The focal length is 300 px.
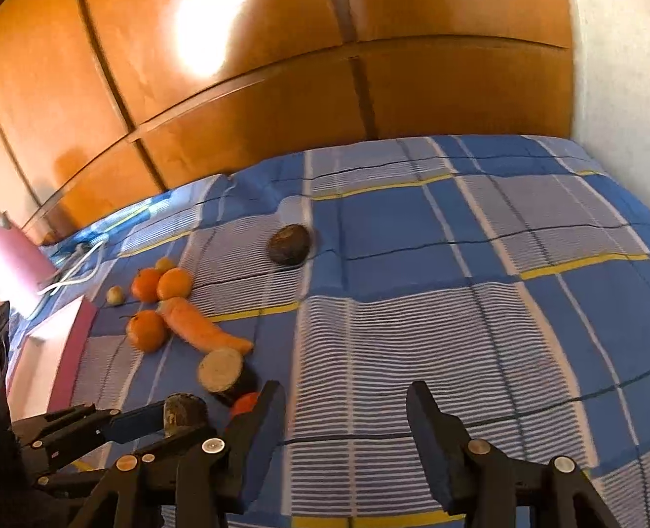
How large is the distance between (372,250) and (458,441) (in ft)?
0.668

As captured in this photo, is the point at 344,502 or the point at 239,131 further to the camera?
the point at 239,131

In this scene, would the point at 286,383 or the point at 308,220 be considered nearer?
the point at 286,383

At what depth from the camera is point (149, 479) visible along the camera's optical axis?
58 mm

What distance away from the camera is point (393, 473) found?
0.396 feet

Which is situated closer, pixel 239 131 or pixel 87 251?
pixel 239 131

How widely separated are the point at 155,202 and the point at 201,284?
1.084 feet

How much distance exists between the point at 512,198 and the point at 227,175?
0.439 metres

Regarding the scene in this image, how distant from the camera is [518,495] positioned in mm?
49

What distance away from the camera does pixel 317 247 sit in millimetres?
276

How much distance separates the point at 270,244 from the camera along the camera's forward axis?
28.2cm

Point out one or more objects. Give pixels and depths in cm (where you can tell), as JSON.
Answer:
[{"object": "tomato", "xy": [245, 402], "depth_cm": 15.8}, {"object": "pink kettle", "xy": [6, 257]}]

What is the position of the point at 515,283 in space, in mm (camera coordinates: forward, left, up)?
(196, -142, -11)

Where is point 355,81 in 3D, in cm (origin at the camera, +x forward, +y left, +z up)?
(40.1, -4.0, 28.0)

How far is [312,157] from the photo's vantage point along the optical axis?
41.7 cm

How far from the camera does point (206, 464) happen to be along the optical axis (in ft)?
0.201

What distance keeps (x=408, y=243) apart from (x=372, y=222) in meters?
0.048

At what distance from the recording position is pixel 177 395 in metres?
0.161
